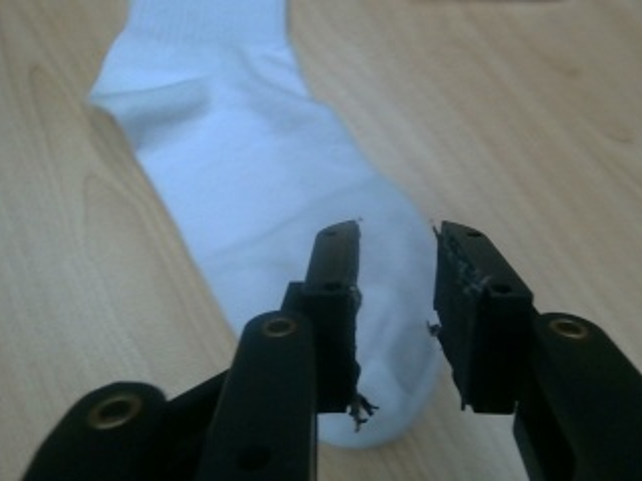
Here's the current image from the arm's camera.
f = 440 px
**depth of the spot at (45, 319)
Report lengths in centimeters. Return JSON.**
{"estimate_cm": 16.2}

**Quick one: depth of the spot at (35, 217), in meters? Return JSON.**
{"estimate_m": 0.174}

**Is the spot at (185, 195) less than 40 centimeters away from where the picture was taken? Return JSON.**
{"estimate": true}

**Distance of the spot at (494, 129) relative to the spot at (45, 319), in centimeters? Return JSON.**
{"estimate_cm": 19.8}

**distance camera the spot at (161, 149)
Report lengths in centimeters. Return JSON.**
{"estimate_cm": 18.3}

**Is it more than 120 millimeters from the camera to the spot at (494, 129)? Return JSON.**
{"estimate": true}

